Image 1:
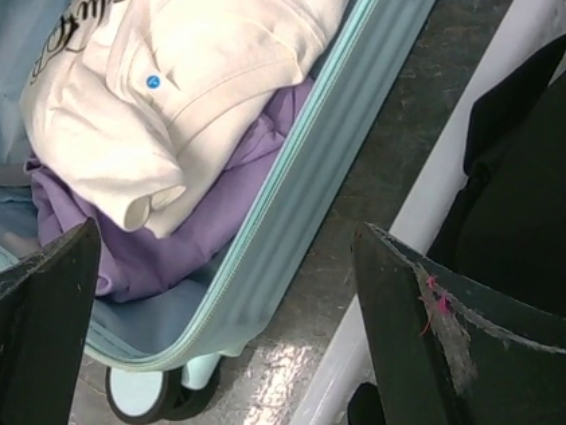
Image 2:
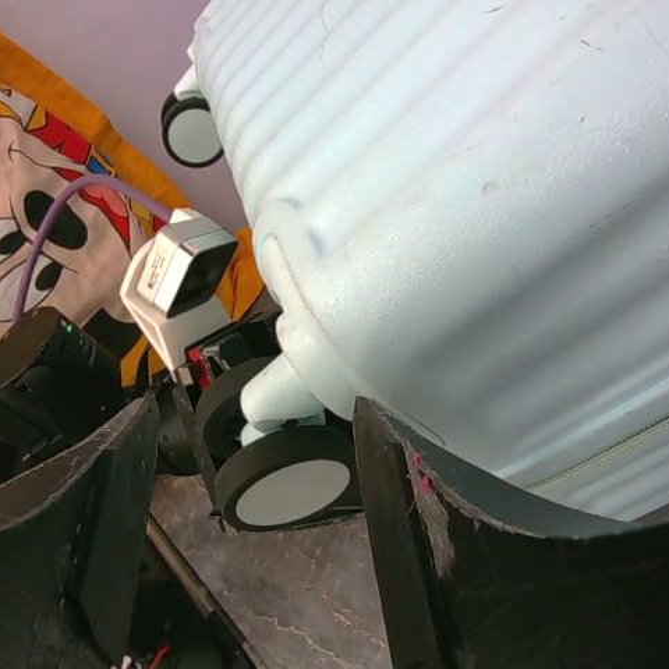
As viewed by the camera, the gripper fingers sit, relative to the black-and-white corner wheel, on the right.
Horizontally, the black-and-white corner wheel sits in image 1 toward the left.
